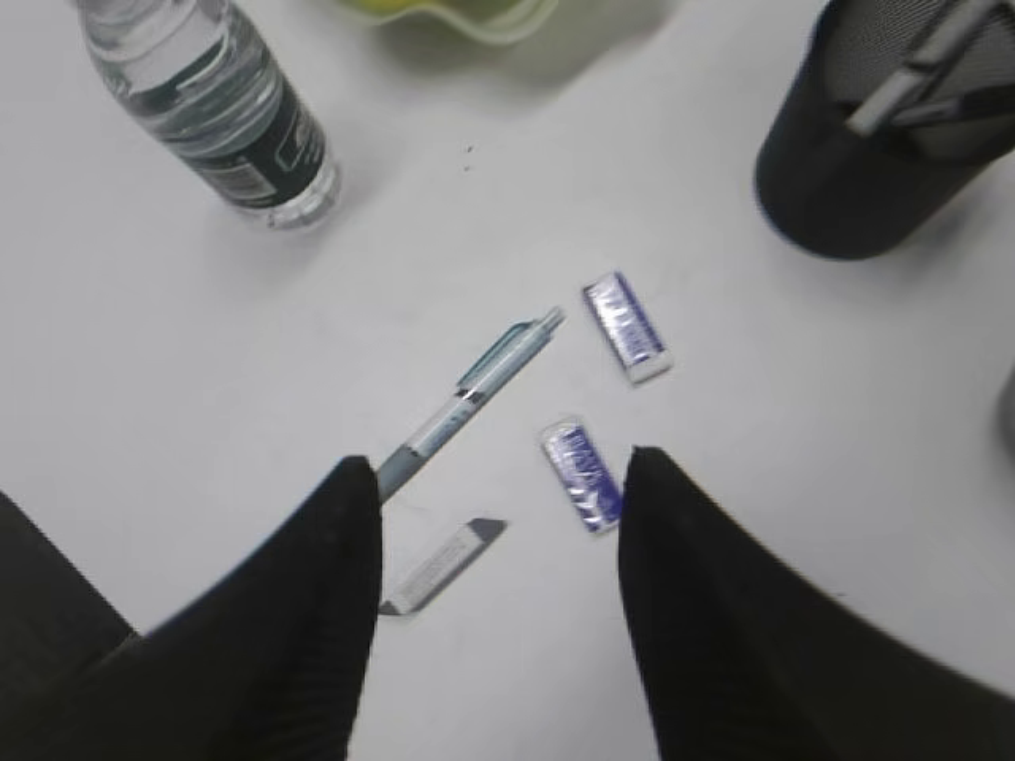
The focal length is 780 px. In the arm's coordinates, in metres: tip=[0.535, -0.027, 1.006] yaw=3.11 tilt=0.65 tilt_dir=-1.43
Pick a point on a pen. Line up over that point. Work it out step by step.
Pen: pixel (460, 397)
Where the gripper would land: (563, 518)
Offset right in the picture ≈ -0.047 m
Offset up in the picture ≈ 0.057 m
Picture right, in the arm's axes = (cos(yaw), sin(yaw)) = (cos(3.11), sin(3.11)) = (-1.000, 0.032)
Picture up, in the arm's axes = (-sin(yaw), cos(yaw)) = (-0.032, -1.000)
Move = offset right × picture right + offset up × picture up = -0.047 × (-1.000, 0.032) + 0.057 × (-0.032, -1.000) = (0.045, -0.059) m
Goal = tip + move = (0.535, -0.027) + (0.045, -0.059) = (0.580, -0.086) m
Distance to move = √(0.045² + (-0.059)²) = 0.074 m
Lined up to begin with (within 0.02 m)? 0.074 ≥ 0.02, so no
